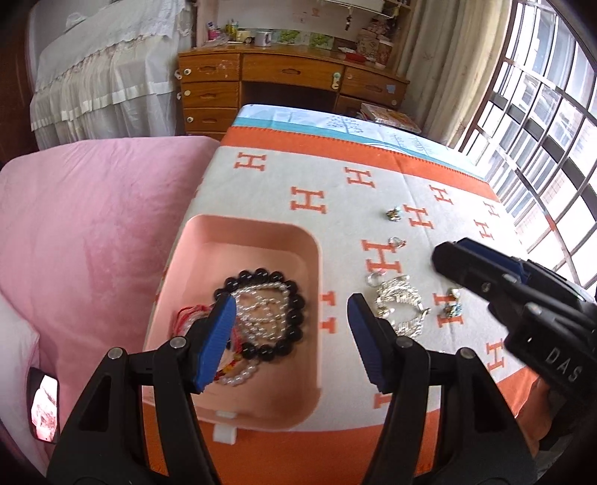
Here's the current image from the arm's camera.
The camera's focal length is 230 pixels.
For the surface at <271, 387> and the surface at <401, 286>, which is farther from the camera? the surface at <401, 286>
Range to the surface at <425, 380>? No need to be exact. Say it as you would aloud. fifty millimetres
How far is the surface at <149, 62> from me, looking through this camera? No need to be exact. Say it as you would aloud. seven hundred thirty-seven millimetres
Let me know the depth of the surface at <308, 243>. No need to be exact. Say it as you would aloud. two hundred eighteen millimetres
